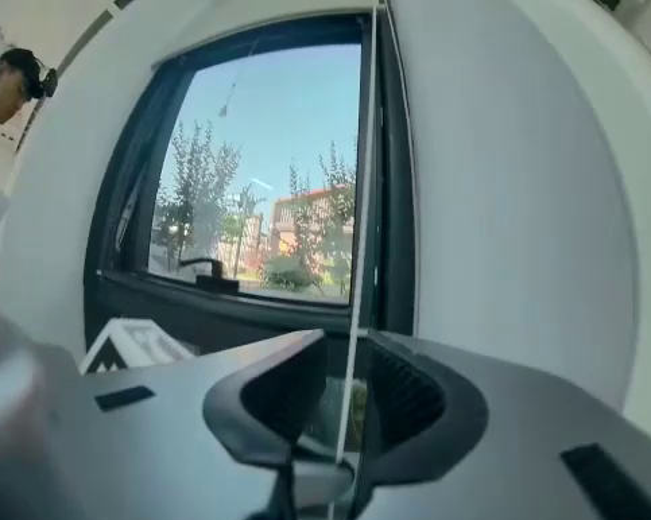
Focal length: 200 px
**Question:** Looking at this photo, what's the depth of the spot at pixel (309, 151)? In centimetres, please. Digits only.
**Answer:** 41.8

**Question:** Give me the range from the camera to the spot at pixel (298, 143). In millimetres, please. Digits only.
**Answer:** 423

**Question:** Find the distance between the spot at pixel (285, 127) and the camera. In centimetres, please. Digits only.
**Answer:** 43.1

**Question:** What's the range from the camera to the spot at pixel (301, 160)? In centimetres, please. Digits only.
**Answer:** 42.2

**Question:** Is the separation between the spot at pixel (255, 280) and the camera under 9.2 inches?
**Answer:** No

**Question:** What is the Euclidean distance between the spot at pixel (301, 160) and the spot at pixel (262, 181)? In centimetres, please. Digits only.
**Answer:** 10.2

